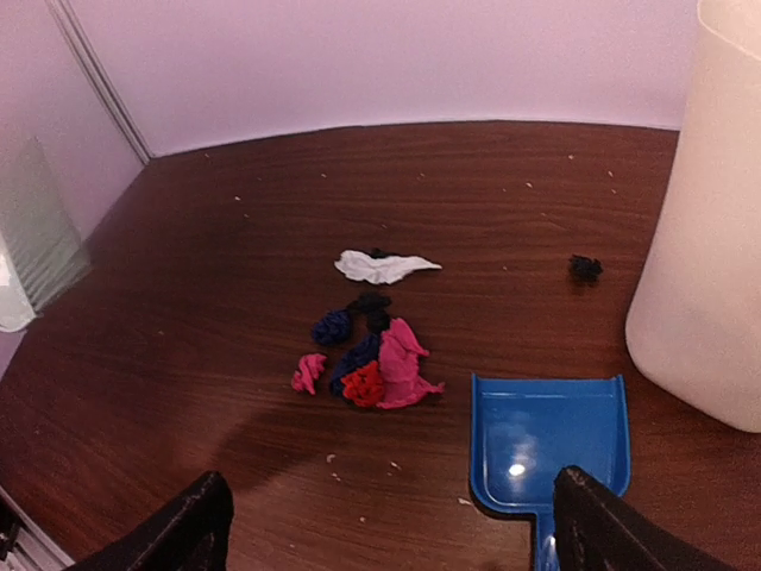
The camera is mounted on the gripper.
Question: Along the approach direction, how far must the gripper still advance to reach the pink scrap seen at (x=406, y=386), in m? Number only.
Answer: 0.195

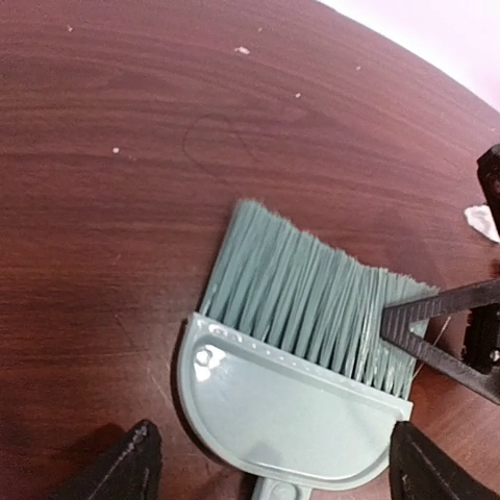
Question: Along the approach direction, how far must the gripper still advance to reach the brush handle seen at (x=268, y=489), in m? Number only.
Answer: 0.010

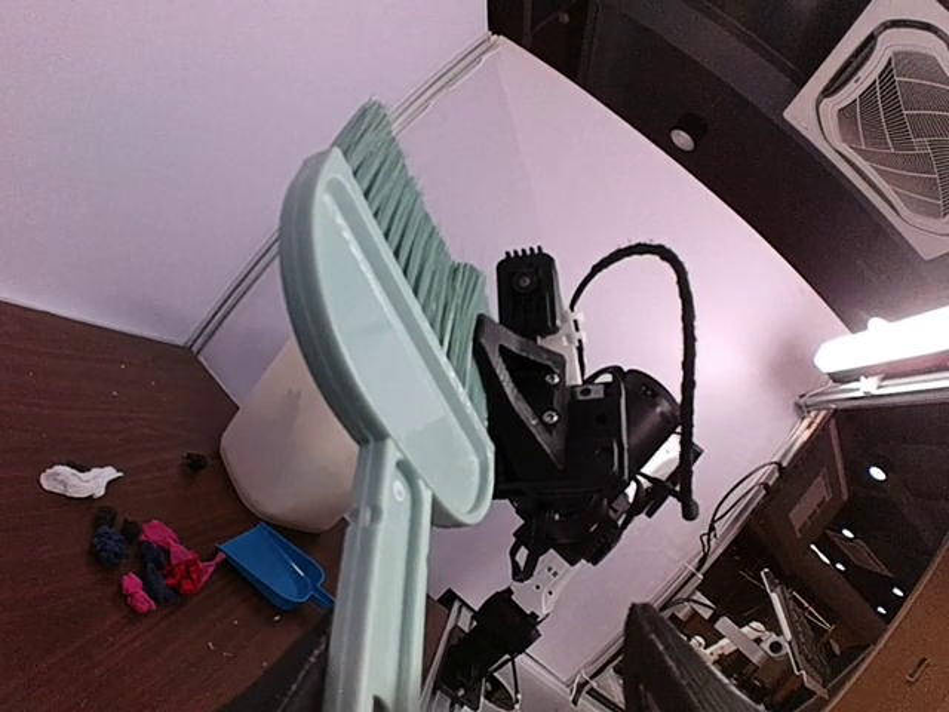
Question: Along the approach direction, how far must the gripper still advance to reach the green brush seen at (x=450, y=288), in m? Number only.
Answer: 0.110

